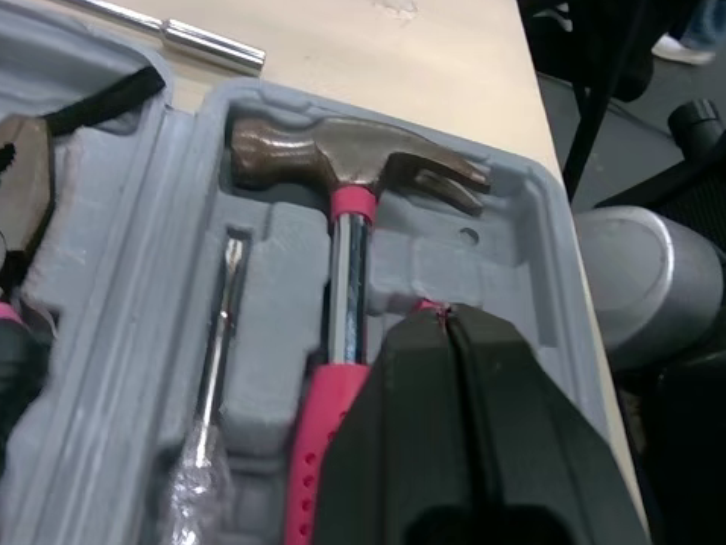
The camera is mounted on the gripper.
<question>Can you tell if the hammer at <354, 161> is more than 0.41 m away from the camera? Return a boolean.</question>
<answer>False</answer>
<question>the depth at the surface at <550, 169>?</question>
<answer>0.223 m or so.</answer>
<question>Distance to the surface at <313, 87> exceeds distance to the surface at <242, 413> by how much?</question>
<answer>About 0.088 m further away.</answer>
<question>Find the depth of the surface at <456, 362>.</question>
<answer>The camera is 0.077 m from the surface at <456, 362>.</answer>
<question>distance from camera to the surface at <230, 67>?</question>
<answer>0.207 m.</answer>
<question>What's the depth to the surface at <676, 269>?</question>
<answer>Roughly 0.302 m from the viewpoint.</answer>
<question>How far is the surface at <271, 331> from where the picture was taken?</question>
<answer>The camera is 0.142 m from the surface at <271, 331>.</answer>
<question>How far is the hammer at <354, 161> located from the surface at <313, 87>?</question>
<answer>Roughly 0.056 m.</answer>
